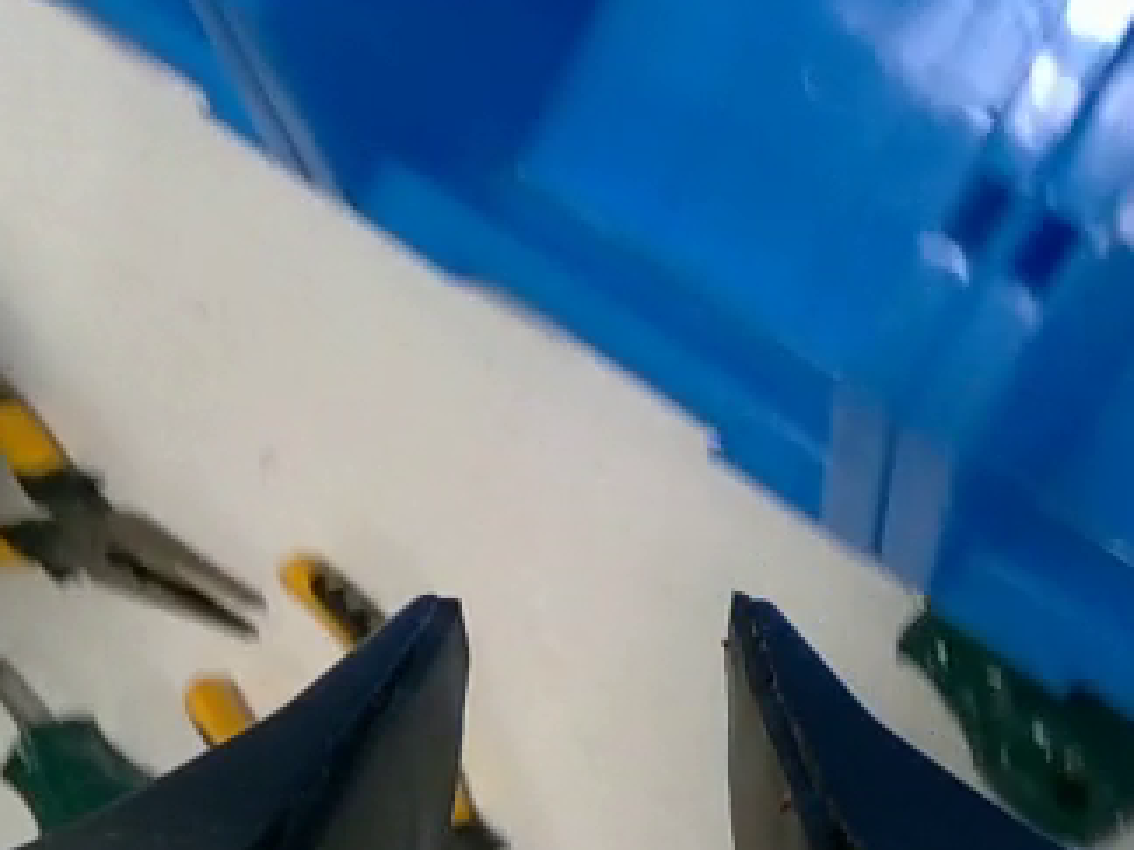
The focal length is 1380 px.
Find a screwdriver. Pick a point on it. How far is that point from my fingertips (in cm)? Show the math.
Where the fingertips would meet: at (593, 628), depth ≈ 14.9 cm
Screwdriver: at (64, 767), depth ≈ 40.1 cm
Ahead = object depth − fingertip depth = 40.1 − 14.9 = 25.2 cm
Right of the fingertips ≈ -16.6 cm
Down from the fingertips ≈ 6.9 cm
Straight-line distance = √(ahead² + right² + down²) = √(25.2² + (-16.6)² + 6.9²) = 31.0 cm
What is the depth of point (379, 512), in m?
0.375
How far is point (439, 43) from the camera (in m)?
0.299
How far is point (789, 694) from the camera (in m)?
0.112
